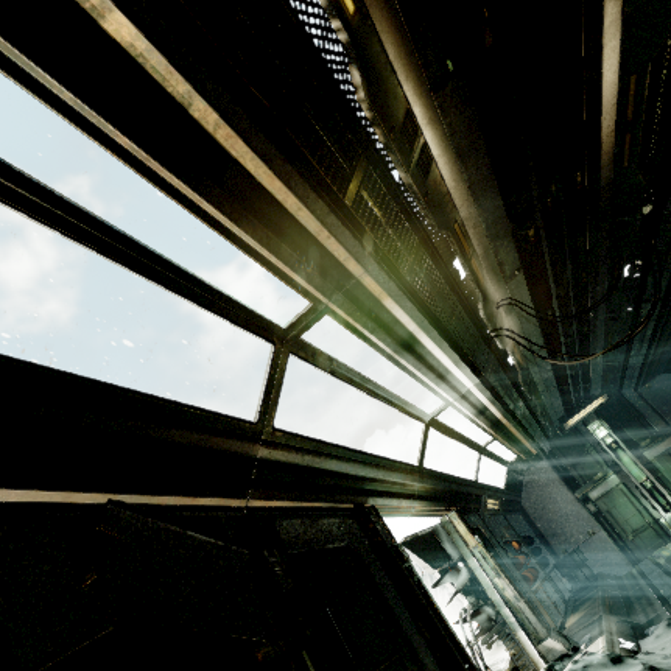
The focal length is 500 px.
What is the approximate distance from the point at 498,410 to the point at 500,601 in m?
3.06

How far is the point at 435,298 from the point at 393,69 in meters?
2.02

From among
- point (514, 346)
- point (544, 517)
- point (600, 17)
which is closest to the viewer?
point (600, 17)

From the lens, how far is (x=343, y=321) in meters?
4.03

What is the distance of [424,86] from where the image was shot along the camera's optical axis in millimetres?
3590

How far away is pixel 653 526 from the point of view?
13.4 metres

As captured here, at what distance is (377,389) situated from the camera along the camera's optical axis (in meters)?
5.27

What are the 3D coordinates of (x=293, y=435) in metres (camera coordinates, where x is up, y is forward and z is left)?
(-0.80, 3.99, 0.31)

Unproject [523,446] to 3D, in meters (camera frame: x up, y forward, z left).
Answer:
(-2.80, 11.90, -4.78)

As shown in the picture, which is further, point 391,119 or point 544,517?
point 544,517

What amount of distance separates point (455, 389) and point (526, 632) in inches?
163

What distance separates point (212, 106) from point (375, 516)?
4.00 m

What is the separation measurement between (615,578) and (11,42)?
1612 centimetres

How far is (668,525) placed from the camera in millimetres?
12679

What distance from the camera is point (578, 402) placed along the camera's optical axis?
14.7 meters

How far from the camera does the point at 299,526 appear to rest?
3948 millimetres

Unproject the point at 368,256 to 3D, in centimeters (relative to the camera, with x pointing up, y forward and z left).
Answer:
(55, 359, -25)

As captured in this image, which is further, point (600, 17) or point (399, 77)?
point (600, 17)

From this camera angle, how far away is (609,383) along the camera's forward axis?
46.7 feet

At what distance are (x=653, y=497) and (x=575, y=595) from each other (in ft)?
13.0

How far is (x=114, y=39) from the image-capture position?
2.03 m

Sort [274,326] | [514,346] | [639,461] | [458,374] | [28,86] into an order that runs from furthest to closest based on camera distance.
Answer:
[639,461]
[514,346]
[458,374]
[274,326]
[28,86]

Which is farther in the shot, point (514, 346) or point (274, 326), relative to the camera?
point (514, 346)
